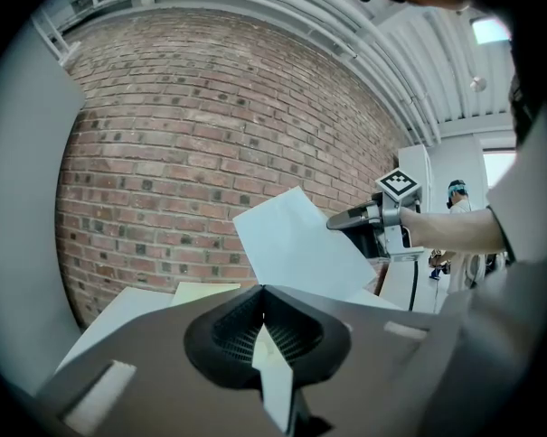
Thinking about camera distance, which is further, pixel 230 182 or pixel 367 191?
pixel 367 191

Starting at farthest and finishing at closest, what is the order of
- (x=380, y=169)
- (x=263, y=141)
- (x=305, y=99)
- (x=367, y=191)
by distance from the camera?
(x=380, y=169), (x=367, y=191), (x=305, y=99), (x=263, y=141)

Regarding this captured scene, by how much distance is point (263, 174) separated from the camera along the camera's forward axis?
54.4 cm

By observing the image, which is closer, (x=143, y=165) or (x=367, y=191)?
(x=143, y=165)

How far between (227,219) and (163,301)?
0.403 meters

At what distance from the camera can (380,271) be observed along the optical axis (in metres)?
1.081

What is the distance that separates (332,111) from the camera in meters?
0.695

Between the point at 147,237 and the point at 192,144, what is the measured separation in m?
0.382

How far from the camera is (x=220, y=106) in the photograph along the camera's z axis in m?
0.445

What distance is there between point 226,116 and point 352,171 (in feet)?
2.503

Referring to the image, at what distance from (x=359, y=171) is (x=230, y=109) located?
0.840m

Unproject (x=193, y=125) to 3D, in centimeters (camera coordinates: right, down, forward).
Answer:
(-29.8, -35.8, 41.5)

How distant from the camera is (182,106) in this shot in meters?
0.383

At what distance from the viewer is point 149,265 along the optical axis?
38.4cm

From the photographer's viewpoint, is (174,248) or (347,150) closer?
(174,248)

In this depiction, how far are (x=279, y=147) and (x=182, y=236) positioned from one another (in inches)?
21.26

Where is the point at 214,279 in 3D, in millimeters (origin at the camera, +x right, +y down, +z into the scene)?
(-235, 248, 493)

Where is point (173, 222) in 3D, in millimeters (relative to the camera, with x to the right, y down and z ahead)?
(-359, 14, 419)

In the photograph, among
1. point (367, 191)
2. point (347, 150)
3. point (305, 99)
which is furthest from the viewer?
point (367, 191)

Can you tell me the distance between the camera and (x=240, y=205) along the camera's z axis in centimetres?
51.6

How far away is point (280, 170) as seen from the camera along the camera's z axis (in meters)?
0.575

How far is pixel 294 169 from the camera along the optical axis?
603 mm

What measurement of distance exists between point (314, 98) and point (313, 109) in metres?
0.092
